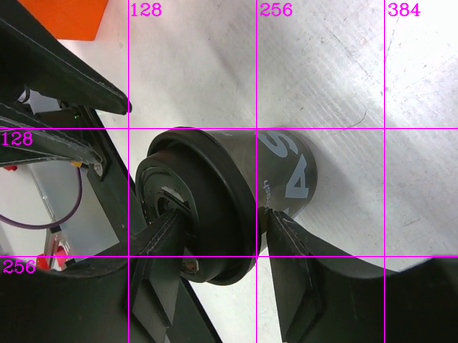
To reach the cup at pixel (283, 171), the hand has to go right.
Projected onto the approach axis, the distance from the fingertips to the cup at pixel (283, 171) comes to 19 mm.
